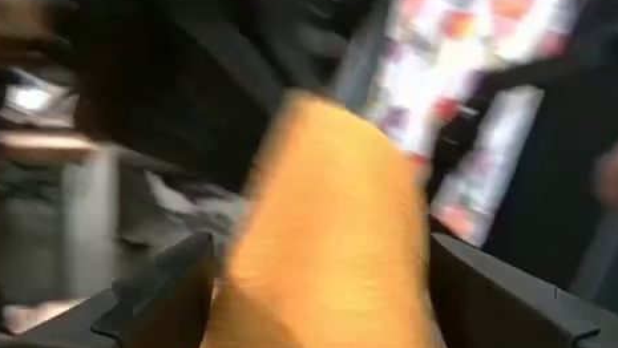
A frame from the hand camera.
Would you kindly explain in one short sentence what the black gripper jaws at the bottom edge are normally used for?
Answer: They are normally used for grasping and holding objects.
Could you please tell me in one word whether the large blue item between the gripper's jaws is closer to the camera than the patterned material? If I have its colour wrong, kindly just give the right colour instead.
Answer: Orange
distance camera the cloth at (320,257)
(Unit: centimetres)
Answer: 8.8
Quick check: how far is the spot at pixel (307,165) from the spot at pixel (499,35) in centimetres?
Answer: 229.7
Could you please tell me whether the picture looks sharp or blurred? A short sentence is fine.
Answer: The picture looks blurred, as if the camera was moving.
